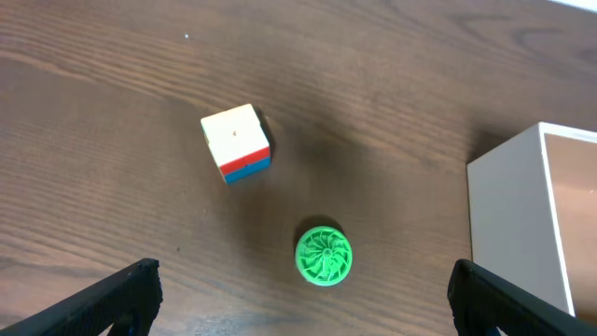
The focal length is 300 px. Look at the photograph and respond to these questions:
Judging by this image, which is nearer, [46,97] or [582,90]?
[46,97]

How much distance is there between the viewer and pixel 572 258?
0.32 meters

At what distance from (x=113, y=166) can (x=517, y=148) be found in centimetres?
38.8

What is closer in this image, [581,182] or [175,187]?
[175,187]

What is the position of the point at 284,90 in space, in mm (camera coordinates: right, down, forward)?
(-20, -93, 358)

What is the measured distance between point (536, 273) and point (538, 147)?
10.2 cm

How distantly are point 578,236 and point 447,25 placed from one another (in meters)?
0.31

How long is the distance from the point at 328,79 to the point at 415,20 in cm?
17.3

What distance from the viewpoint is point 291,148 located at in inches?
13.06

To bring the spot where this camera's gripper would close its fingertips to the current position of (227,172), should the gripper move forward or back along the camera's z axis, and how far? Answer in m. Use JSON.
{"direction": "forward", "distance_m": 0.185}

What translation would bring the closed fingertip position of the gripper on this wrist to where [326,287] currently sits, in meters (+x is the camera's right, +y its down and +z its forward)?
(0.024, 0.078, 0.189)

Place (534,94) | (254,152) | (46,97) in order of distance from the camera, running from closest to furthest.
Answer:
(254,152) < (46,97) < (534,94)

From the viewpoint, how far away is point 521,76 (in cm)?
41.3

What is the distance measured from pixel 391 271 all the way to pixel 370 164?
0.370 ft

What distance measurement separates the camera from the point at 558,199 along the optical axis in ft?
1.13

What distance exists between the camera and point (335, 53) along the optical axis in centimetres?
38.7

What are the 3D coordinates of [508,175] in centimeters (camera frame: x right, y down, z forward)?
(19.4, 0.6, 28.1)

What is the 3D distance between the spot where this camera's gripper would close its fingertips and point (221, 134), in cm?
19.9

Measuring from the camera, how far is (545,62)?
16.86 inches

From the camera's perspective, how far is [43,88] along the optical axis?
322 millimetres

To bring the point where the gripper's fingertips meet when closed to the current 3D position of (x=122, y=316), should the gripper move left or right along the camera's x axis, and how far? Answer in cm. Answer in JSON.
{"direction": "left", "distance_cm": 4.9}

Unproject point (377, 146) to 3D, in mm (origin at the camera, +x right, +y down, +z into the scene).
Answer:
(87, -26, 346)

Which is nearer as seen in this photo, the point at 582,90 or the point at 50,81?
the point at 50,81

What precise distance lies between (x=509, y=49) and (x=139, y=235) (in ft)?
1.73

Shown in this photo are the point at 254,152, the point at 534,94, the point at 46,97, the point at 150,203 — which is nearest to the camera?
the point at 254,152

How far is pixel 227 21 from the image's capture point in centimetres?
38.6

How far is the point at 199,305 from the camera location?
0.27 meters
